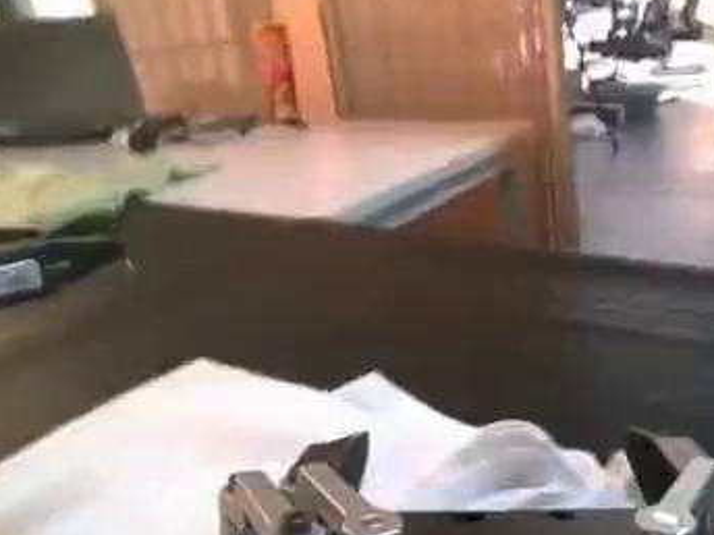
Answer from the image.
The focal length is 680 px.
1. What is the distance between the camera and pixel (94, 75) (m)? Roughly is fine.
Somewhere near 1.59 m.
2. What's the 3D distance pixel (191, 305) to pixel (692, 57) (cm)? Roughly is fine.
Estimated: 607 cm.
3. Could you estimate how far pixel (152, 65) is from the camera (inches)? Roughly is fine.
Roughly 83 in from the viewpoint.
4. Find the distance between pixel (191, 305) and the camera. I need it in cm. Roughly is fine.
Looks like 68 cm.
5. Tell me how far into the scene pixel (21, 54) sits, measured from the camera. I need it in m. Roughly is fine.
The depth is 1.59 m.
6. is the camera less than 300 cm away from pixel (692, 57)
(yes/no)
no
